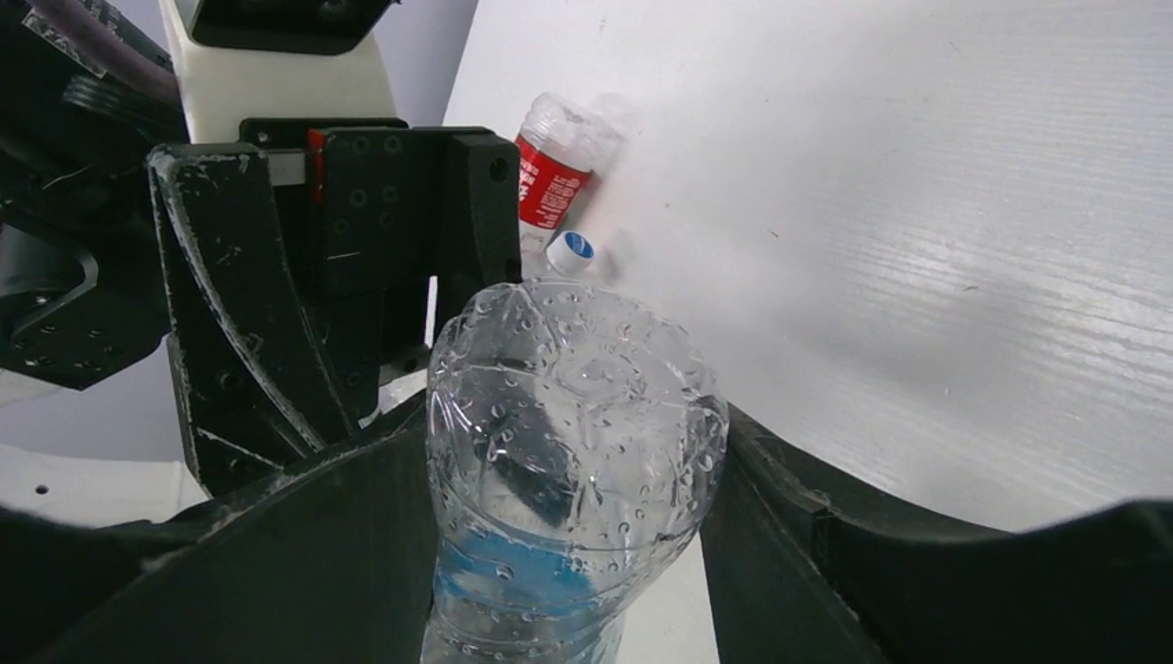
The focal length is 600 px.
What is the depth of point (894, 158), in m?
0.29
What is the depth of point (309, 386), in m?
0.15
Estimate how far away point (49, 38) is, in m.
0.16
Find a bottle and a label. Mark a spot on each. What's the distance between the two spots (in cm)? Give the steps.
Bottle: at (580, 411), depth ≈ 11.1 cm
Label: at (551, 183), depth ≈ 45.1 cm
Gap across the image ≈ 12.7 cm
Depth gap = 45.1 - 11.1 = 34.0 cm
Distance = sqrt(gap across the image^2 + depth gap^2) = sqrt(12.7^2 + 34.0^2) = 36.3 cm
